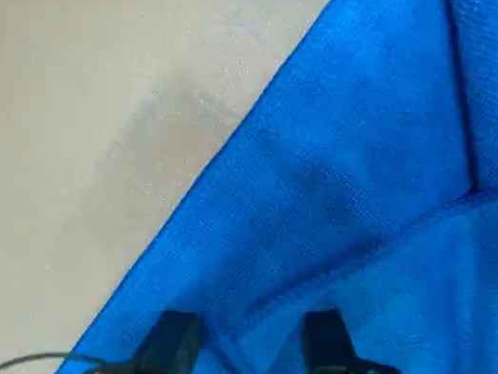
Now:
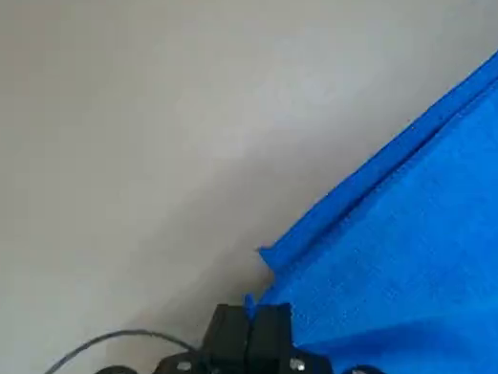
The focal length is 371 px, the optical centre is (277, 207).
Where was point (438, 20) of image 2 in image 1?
[87, 175]
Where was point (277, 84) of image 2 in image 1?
out of view
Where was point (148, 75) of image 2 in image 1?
out of view
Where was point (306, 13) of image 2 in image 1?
out of view
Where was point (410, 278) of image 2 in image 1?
out of view
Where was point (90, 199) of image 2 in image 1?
out of view
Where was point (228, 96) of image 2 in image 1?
out of view
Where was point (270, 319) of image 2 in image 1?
on the gripper
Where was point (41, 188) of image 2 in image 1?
out of view
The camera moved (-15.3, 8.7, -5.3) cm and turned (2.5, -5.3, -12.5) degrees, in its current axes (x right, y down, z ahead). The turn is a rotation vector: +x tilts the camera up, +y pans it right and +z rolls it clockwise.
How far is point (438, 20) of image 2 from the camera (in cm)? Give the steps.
Match in image 1: (87, 175)
Lens distortion: small
Without the rotation = (87, 175) rotated by (-2.5, 5.3, 12.5) degrees = (138, 157)
Parallax in x = 138 - 438 = -300 px
Pixels from centre = 138 - 277 = -139 px
Depth = (focal length · move right - pixels from centre · move ahead) / parallax = (371 · (-15.3) - (-139) · (-5.3)) / (-300) = (-5676.3 - 736.7) / (-300) = -6413 / (-300) = 21.4 cm
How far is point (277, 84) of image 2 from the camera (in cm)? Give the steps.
Match in image 1: out of view, so can't triangulate
Estimated depth ≈ 22.2 cm
